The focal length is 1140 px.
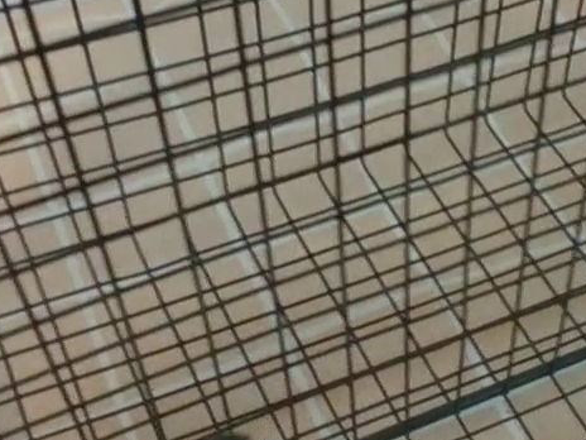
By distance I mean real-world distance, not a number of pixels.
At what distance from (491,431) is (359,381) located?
40 millimetres

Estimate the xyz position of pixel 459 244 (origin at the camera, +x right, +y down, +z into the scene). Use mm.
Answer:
(51, 8, 347)

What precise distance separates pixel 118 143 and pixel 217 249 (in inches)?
2.34

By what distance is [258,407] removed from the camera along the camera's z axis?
31.5 cm

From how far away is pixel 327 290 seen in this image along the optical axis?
0.338 m

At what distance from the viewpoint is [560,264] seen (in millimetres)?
337

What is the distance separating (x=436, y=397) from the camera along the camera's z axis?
0.313 metres

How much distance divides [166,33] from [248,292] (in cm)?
12.7

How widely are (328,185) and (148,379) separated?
0.089 meters

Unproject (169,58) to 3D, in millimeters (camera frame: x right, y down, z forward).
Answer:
(-43, -57, 413)

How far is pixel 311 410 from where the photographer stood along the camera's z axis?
12.33 inches

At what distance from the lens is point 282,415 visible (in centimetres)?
31.3

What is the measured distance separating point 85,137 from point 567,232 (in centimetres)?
16.2

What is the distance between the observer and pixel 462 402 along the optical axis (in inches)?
12.27

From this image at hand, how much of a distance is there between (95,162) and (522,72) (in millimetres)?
150

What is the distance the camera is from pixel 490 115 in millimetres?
388

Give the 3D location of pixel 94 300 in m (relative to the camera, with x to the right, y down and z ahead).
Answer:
(-0.057, 0.023, 0.340)

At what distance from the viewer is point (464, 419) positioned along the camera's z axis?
0.308m
